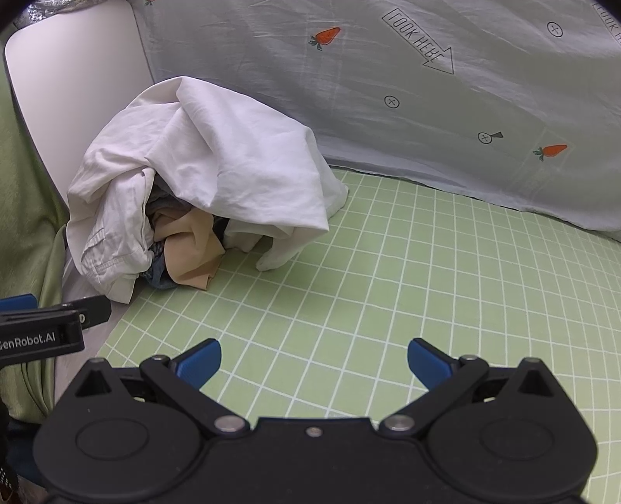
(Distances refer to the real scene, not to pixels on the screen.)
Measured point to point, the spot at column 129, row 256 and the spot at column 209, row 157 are 0.17 m apart.
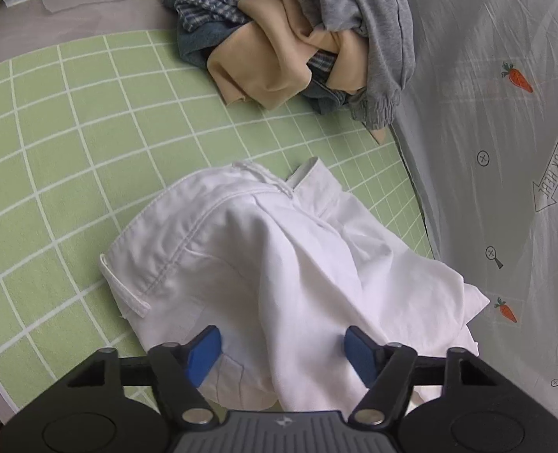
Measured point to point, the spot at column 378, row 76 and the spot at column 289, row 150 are 0.14 m apart.
